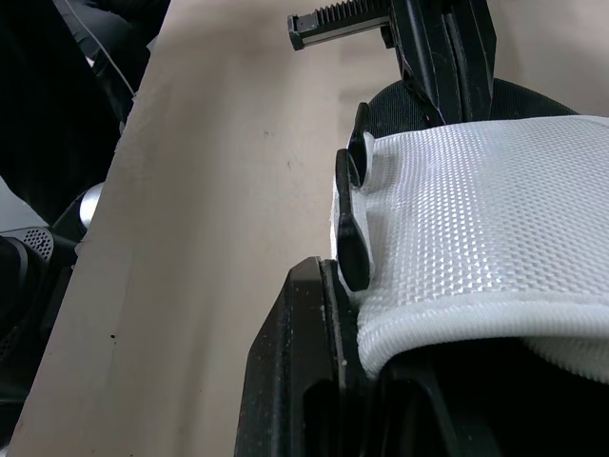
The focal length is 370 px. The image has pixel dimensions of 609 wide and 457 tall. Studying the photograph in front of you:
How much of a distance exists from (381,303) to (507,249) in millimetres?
23

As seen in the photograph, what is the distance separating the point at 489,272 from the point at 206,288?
108mm

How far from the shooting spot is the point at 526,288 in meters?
0.06

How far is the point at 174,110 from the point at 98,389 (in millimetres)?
149

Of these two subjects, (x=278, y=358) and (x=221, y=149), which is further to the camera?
(x=221, y=149)

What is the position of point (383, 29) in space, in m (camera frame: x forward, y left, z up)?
(0.147, -0.031, 0.081)

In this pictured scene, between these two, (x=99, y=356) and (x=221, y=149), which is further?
(x=221, y=149)

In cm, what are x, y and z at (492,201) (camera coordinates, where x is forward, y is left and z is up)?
(7.1, -3.6, 0.6)

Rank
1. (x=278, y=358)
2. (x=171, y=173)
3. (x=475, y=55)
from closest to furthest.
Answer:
1. (x=278, y=358)
2. (x=475, y=55)
3. (x=171, y=173)

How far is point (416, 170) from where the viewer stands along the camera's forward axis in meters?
0.09

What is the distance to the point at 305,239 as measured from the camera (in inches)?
5.84

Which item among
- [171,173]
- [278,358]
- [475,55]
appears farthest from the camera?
[171,173]

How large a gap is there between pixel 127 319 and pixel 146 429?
0.133 feet

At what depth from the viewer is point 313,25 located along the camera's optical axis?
148 mm

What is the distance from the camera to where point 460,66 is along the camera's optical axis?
11.3 centimetres

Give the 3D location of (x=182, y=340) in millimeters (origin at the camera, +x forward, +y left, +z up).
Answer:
(131, 44, -39)

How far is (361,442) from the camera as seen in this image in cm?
5.7

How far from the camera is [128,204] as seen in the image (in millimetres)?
173

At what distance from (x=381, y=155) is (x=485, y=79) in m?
0.05

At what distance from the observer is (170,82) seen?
8.96 inches

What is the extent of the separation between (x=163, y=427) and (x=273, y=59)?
0.20 metres

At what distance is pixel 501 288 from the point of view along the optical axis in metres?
0.06

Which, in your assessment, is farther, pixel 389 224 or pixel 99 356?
pixel 99 356
